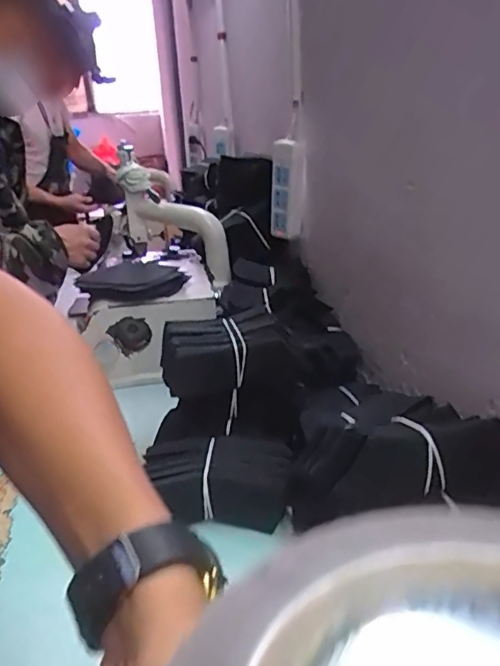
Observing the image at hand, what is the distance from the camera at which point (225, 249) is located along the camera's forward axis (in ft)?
3.419

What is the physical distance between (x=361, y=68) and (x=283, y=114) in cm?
33.8

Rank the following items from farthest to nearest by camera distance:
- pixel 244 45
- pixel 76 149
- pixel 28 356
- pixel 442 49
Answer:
pixel 76 149
pixel 244 45
pixel 442 49
pixel 28 356

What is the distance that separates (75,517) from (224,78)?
154.4 centimetres

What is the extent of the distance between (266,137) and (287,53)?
0.253 metres

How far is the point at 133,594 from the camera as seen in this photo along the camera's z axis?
0.200 meters

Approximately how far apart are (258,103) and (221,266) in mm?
439

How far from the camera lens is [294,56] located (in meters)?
0.935

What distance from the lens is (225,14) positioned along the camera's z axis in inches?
57.55

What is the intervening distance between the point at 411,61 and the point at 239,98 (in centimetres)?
94.0

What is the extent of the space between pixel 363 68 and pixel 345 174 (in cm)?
15.9

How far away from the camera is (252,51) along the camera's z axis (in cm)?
123.6

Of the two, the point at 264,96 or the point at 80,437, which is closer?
the point at 80,437

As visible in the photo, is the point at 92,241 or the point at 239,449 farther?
the point at 92,241

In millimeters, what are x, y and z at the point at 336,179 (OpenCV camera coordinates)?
(137, -243, 870)

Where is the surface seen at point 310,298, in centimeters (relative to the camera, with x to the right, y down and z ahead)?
(9.9, -5.7, 88.8)

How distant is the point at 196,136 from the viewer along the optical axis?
220.7cm

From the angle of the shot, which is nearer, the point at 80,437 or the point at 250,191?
the point at 80,437

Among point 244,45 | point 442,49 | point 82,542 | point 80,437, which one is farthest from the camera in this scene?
point 244,45

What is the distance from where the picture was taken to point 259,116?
1.245 metres

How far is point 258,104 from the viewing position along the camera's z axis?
1.240 metres

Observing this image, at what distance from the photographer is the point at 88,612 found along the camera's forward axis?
0.218 meters

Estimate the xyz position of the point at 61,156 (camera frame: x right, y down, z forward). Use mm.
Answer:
(-658, -616, 1888)
